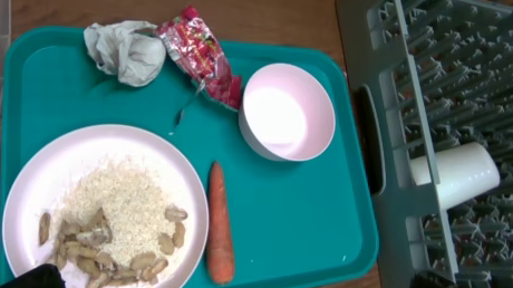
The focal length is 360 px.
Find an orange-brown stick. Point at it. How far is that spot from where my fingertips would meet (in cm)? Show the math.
Where the fingertips would meet: pixel (233, 284), depth ~ 9.5 cm
Orange-brown stick: pixel (220, 250), depth ~ 37.3 cm
Ahead = object depth - fingertip depth = 37.3 - 9.5 = 27.8 cm
Right of the fingertips ~ -1.7 cm
Down from the fingertips ~ 6.3 cm
Straight-line distance = sqrt(ahead**2 + right**2 + down**2) = sqrt(27.8**2 + (-1.7)**2 + 6.3**2) = 28.6 cm
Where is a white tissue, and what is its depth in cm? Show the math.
Position in the image: (126, 53)
Edge pixels: (89, 54), (165, 54)
Apparent span = 165 - 89 = 76 px
Real span ~ 7.7 cm
Distance = focal length * real span / apparent span = 360 * 7.7 / 76 = 36.5 cm
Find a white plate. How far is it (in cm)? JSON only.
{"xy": [64, 161], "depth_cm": 35.0}
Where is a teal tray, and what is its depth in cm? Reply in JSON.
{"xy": [305, 233], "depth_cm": 44.0}
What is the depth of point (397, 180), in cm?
45.1
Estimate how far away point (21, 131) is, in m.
0.354
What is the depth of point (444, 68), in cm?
58.6
